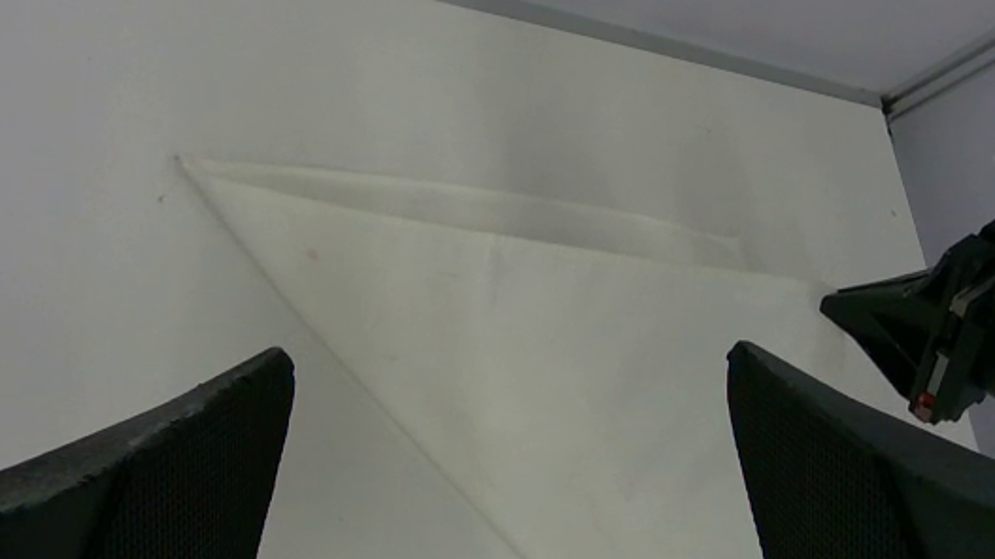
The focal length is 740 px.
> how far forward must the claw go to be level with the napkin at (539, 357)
22.1 centimetres
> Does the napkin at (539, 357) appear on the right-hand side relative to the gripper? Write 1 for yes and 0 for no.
1
